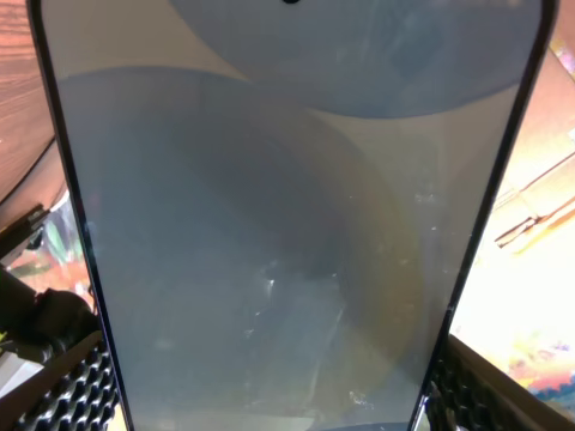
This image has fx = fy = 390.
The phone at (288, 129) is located 2.3 in from the end effector's fingertips.
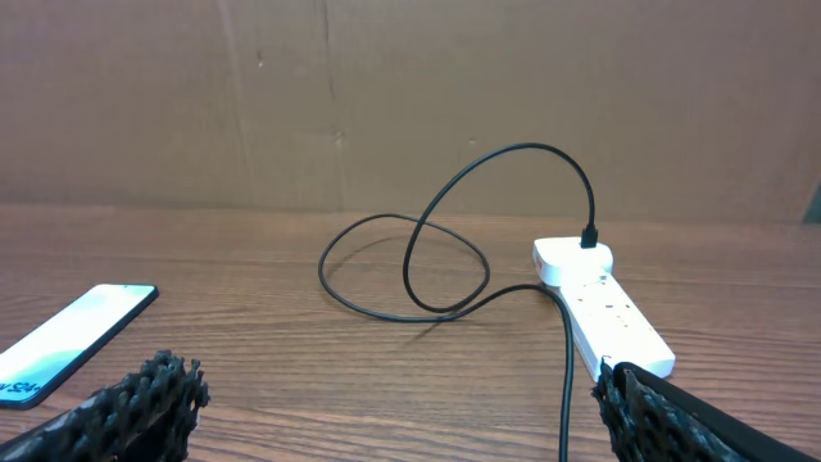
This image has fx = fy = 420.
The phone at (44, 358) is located 16.2 in from the end effector's fingertips.
